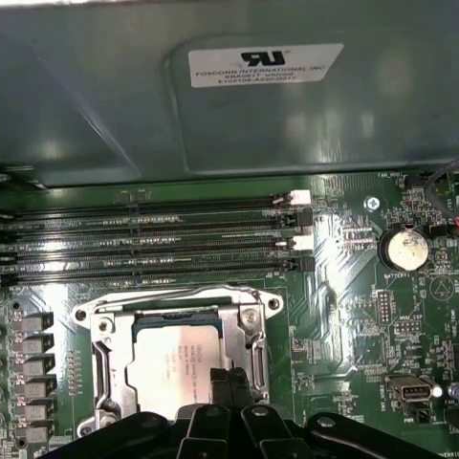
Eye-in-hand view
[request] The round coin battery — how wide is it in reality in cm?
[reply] 2.4
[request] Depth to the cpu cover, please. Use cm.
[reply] 17.8
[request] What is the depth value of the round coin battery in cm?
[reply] 18.2
